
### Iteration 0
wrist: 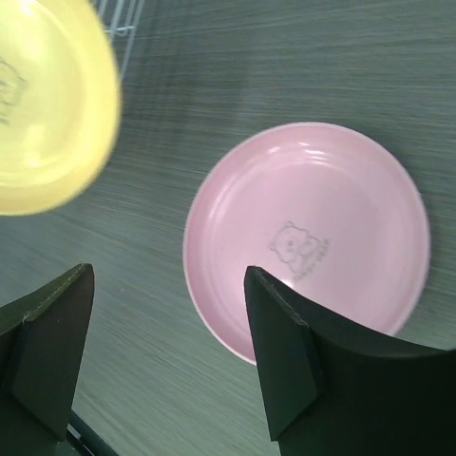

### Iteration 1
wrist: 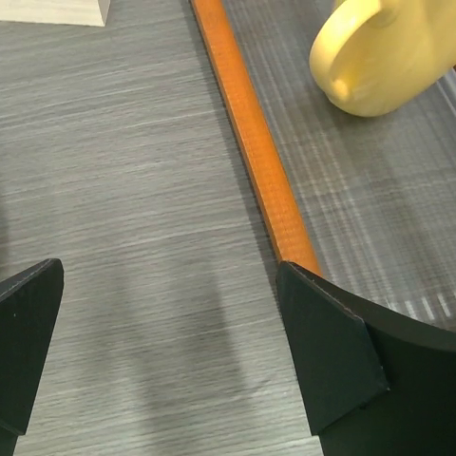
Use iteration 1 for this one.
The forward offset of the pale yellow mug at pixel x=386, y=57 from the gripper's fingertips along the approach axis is 105 millimeters.
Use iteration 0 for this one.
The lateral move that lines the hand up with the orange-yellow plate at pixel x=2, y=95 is 131 millimeters left.
